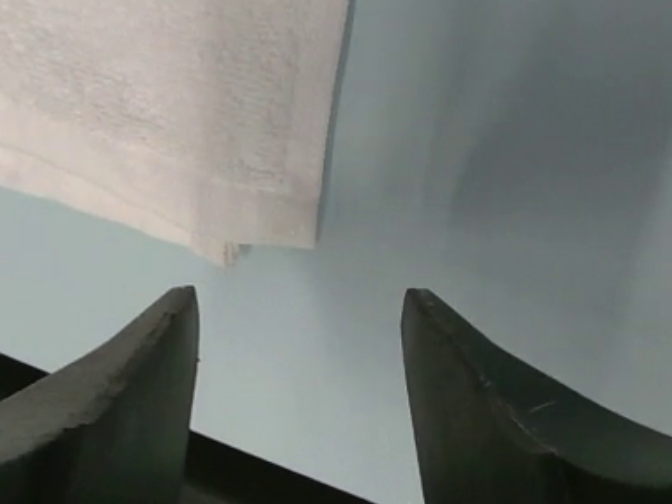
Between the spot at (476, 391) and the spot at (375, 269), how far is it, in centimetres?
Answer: 9.5 centimetres
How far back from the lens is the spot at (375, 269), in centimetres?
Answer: 18.3 centimetres.
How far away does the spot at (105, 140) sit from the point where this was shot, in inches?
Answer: Depth: 7.8 inches.
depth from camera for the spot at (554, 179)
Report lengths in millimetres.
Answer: The camera is 159 millimetres from the spot at (554, 179).
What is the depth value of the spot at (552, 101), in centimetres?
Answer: Its depth is about 15.5 centimetres.
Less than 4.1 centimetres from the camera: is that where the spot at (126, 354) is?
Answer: No
